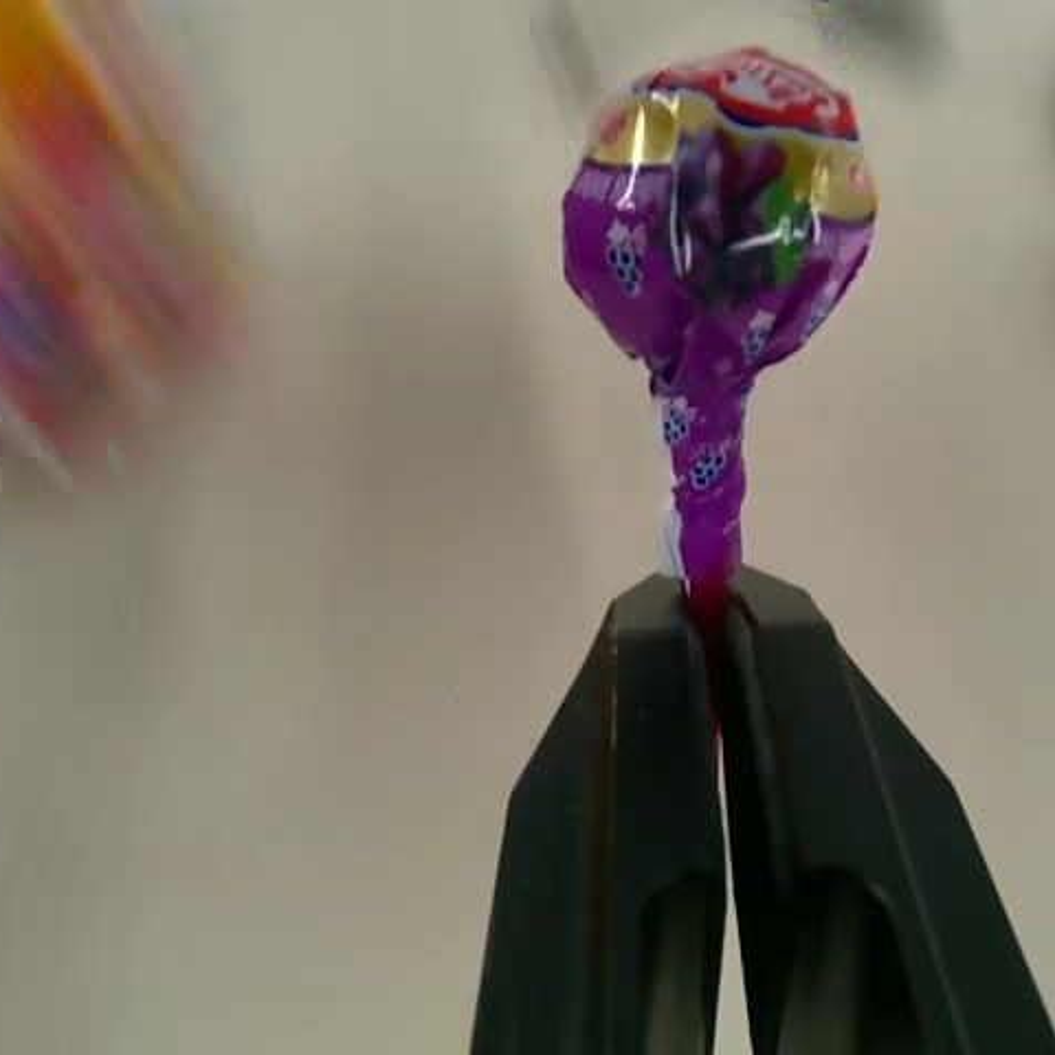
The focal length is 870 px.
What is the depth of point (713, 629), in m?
0.090
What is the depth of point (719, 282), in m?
0.080
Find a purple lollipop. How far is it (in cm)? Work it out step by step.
Position in the image: (719, 207)
Endpoints: (563, 253), (797, 351)
Size in the image = sqrt((797 - 563)^2 + (351 - 253)^2) = 254 px
Real size ≈ 2.4 cm
Depth = focal length * real size / size in the image = 870 * 2.4 / 254 = 8.2 cm
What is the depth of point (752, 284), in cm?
8.0
